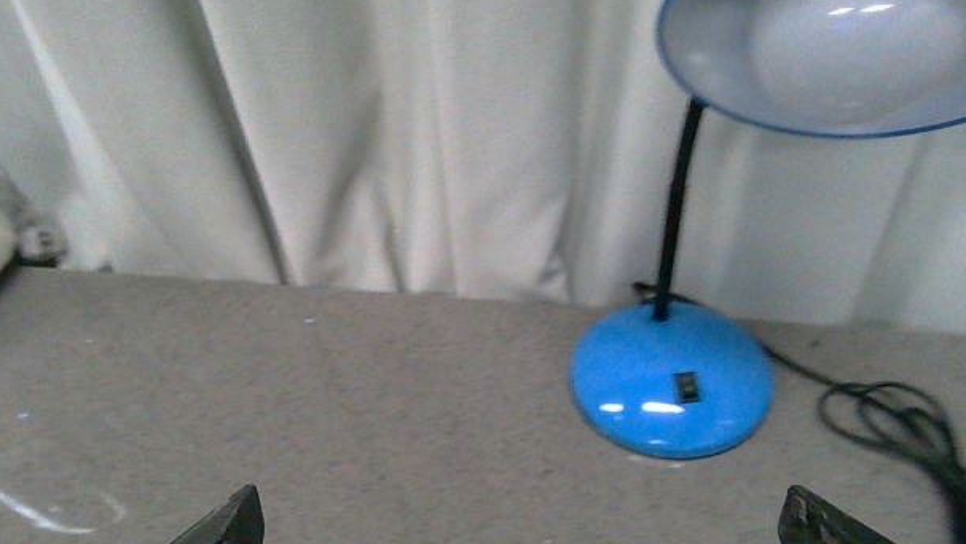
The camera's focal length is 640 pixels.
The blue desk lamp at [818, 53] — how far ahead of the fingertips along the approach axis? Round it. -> ~14 cm
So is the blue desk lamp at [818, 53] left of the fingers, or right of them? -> right
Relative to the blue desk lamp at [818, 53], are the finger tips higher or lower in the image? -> lower
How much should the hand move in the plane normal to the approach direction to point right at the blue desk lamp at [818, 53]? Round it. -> 10 cm right and 5 cm up
